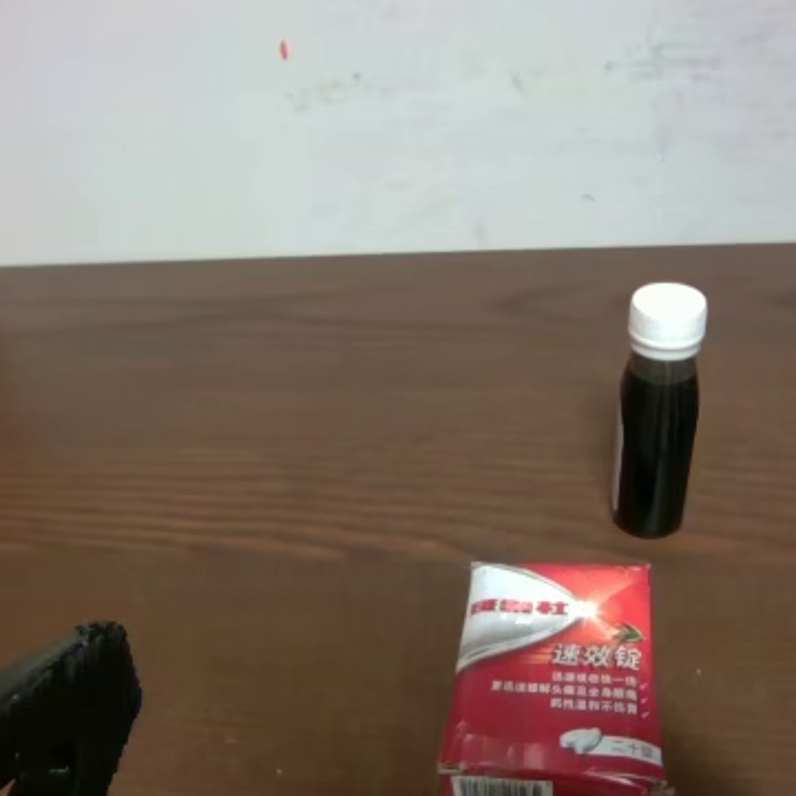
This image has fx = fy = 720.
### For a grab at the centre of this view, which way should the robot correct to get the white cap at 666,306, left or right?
right

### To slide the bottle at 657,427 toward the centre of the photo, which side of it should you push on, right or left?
right

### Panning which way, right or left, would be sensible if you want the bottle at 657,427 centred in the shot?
right

